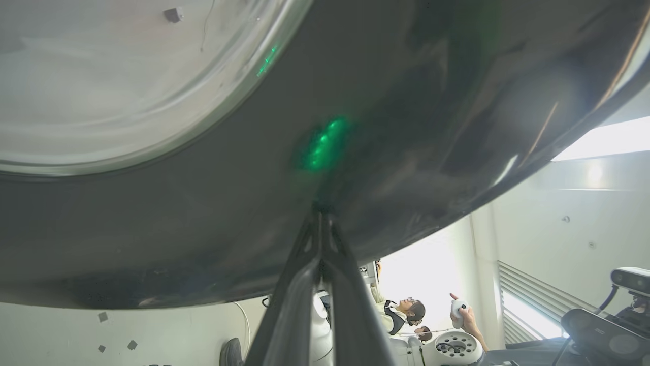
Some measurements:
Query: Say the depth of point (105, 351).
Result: Approximately 50.3 cm
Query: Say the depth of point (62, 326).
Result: Approximately 43.6 cm
